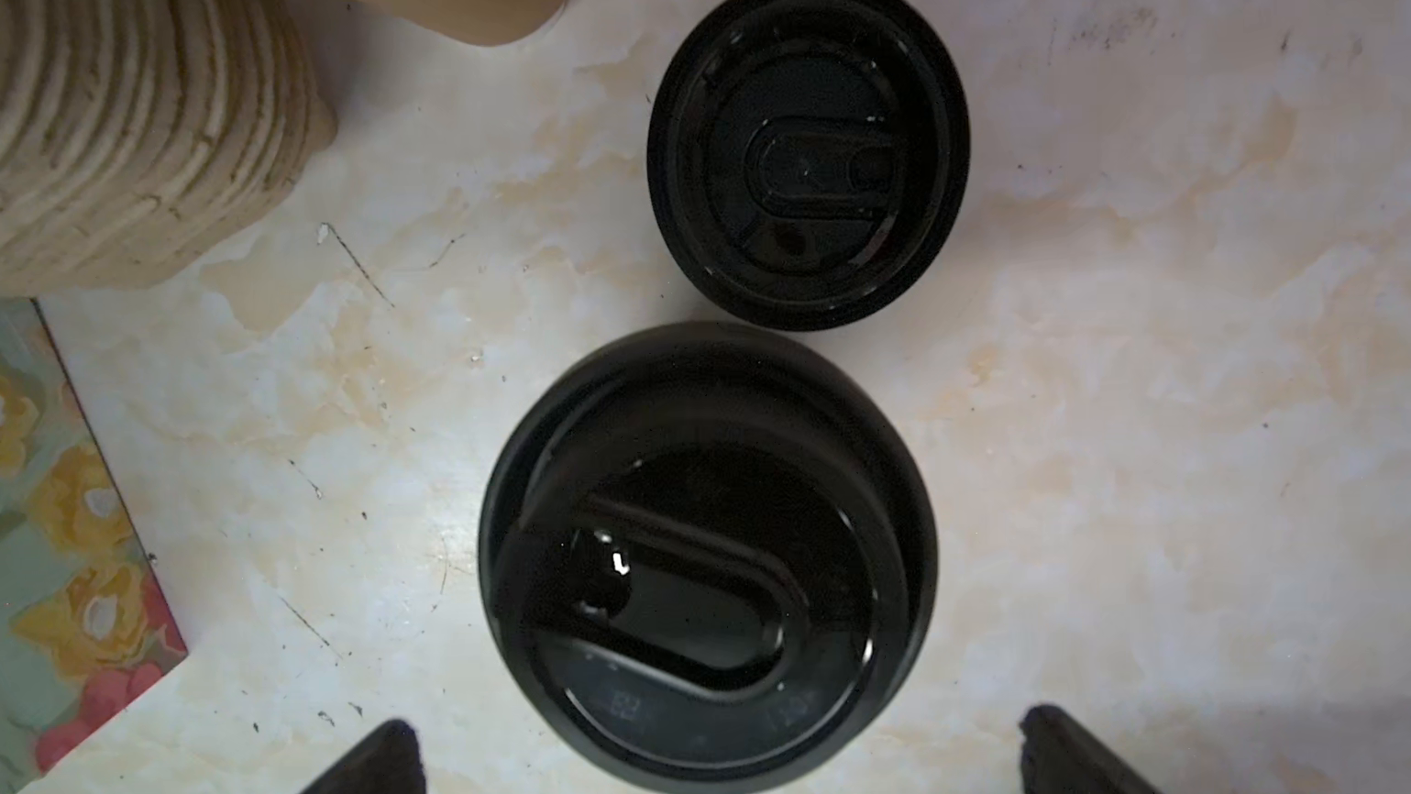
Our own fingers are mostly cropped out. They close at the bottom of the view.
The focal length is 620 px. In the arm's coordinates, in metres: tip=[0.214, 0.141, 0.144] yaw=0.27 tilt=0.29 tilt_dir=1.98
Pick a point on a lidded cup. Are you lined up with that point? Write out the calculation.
Lidded cup: pixel (708, 556)
Going straight down, the gripper lands at: (729, 692)
Error right in the image ~ -0.004 m
Error up in the image ~ 0.025 m
Image right, in the arm's axes = (cos(yaw), sin(yaw)) = (cos(0.27), sin(0.27)) = (0.964, 0.267)
Image up, in the arm's axes = (-sin(yaw), cos(yaw)) = (-0.267, 0.964)
Move = error right * image right + error up * image up = -0.004 * (0.964, 0.267) + 0.025 * (-0.267, 0.964) = (-0.011, 0.023) m
Target = tip + move = (0.214, 0.141) + (-0.011, 0.023) = (0.203, 0.164) m
Length of the move = sqrt((-0.011)**2 + 0.023**2) = 0.025 m
Lined up (within 0.02 m)? 0.025 >= 0.02, so no
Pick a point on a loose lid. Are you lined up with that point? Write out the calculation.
Loose lid: pixel (807, 150)
Going straight down, the gripper lands at: (729, 692)
Error right in the image ~ 0.019 m
Error up in the image ~ 0.105 m
Image right, in the arm's axes = (cos(yaw), sin(yaw)) = (cos(0.27), sin(0.27)) = (0.964, 0.267)
Image up, in the arm's axes = (-sin(yaw), cos(yaw)) = (-0.267, 0.964)
Move = error right * image right + error up * image up = 0.019 * (0.964, 0.267) + 0.105 * (-0.267, 0.964) = (-0.010, 0.106) m
Target = tip + move = (0.214, 0.141) + (-0.010, 0.106) = (0.204, 0.247) m
Length of the move = sqrt((-0.010)**2 + 0.106**2) = 0.106 m
Lined up (within 0.02 m)? 0.106 >= 0.02, so no
